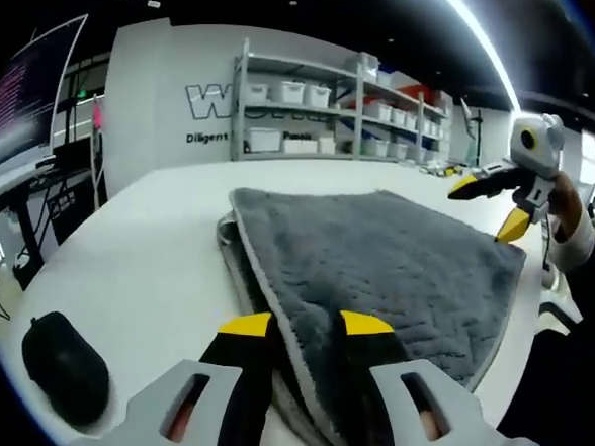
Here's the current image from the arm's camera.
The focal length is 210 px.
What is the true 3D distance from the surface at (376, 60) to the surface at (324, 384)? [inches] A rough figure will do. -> Roughly 142 in.
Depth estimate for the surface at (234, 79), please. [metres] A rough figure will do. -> Roughly 2.21 m.
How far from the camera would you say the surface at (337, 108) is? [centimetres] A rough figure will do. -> Roughly 259 cm.
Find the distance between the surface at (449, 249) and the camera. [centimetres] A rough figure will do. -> Roughly 21 cm.
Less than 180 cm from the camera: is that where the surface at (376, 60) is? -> No.
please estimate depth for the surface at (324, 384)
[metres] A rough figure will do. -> Roughly 0.07 m.
